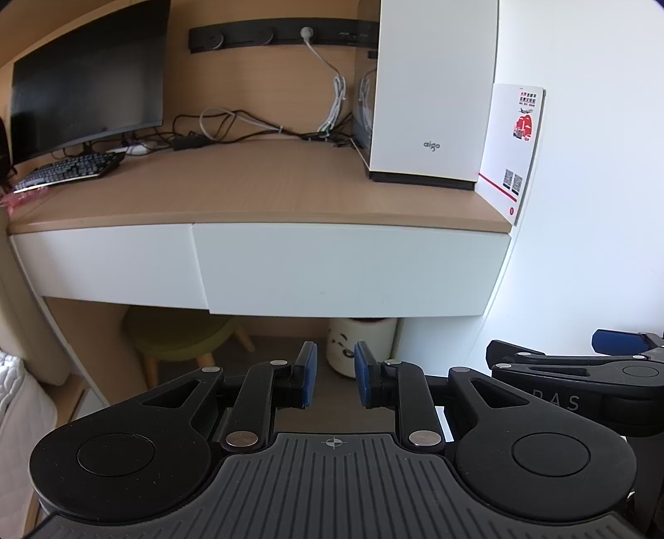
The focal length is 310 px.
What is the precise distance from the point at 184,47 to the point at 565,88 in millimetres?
954

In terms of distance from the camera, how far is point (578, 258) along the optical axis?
0.987 feet

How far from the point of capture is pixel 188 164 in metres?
0.640

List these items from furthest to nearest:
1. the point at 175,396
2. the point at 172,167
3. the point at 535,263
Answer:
the point at 172,167, the point at 535,263, the point at 175,396

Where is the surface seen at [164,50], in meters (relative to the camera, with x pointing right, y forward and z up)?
(-0.462, 0.588, 0.629)

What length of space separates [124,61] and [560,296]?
1148 mm

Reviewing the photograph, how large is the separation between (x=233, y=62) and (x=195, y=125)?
8.99 inches

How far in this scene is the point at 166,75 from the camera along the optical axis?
2.299ft

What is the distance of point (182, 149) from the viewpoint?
2.620ft

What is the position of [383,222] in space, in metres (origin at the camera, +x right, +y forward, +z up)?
(0.070, 0.428, 0.080)

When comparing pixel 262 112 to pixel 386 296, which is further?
pixel 262 112

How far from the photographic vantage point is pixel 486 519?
0.122 feet

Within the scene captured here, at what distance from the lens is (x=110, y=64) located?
1.884 feet

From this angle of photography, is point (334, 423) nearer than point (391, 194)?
No

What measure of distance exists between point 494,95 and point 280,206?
0.409 metres

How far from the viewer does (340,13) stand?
62.3cm

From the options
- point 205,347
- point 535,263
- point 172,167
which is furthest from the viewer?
point 205,347

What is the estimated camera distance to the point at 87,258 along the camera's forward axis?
428mm

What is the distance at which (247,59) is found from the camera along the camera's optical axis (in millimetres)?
704

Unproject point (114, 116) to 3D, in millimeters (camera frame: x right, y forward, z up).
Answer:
(-663, 674, 496)

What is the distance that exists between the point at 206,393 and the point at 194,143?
0.924 m

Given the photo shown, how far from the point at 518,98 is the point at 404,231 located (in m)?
0.286

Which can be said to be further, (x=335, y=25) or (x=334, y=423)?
(x=334, y=423)
